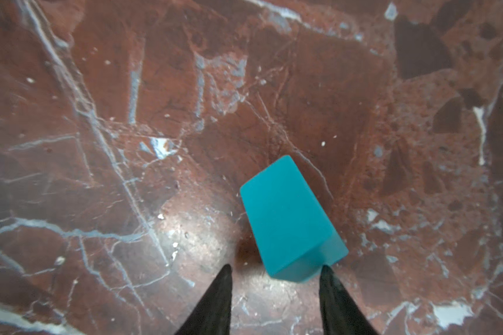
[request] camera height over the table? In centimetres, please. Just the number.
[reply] 9.6
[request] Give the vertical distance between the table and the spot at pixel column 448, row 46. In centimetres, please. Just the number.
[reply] 0.0
